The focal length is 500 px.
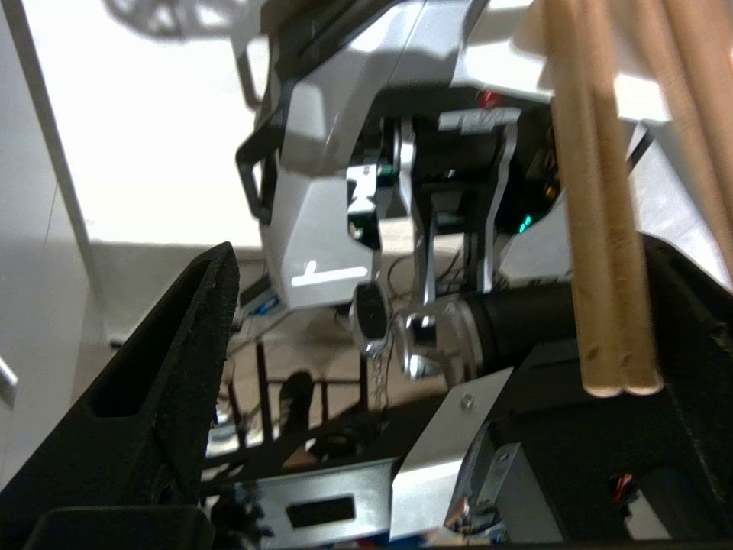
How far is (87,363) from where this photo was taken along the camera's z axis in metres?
1.077

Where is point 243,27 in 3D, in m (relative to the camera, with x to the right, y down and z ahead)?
(-0.172, -0.347, 0.707)

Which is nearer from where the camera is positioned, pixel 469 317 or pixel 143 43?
pixel 469 317

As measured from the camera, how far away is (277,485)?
0.357m

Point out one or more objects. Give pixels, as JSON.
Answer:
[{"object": "chopsticks", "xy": [602, 253]}]

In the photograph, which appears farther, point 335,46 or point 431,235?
point 431,235

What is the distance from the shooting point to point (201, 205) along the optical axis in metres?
0.997

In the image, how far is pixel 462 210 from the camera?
773mm

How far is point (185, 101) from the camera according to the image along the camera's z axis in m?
0.794

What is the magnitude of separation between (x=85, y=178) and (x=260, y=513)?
0.744m

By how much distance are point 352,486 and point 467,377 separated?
14.5cm

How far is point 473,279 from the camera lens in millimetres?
809

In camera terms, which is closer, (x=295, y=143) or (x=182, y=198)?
(x=295, y=143)

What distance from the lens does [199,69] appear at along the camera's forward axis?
75.2cm

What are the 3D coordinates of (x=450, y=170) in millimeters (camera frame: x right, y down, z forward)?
(121, -151, 716)

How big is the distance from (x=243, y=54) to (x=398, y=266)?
2.174 ft

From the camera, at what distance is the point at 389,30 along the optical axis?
472 mm

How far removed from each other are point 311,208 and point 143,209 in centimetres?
46.4
